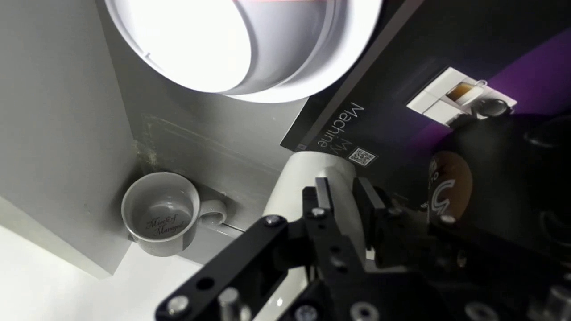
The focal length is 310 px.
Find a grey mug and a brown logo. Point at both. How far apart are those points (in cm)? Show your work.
Grey mug: pixel (160, 209), depth ≈ 44.9 cm
Brown logo: pixel (450, 187), depth ≈ 17.4 cm
Difference across the image ≈ 27.9 cm
Depth difference = 44.9 - 17.4 = 27.5 cm
Distance = √(difference across the image² + depth difference²) = √(27.9² + 27.5²) = 39.2 cm
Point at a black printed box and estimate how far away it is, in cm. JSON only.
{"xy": [379, 89], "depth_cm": 18.6}
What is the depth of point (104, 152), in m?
0.296
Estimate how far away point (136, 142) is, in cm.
35.1
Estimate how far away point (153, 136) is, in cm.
32.8
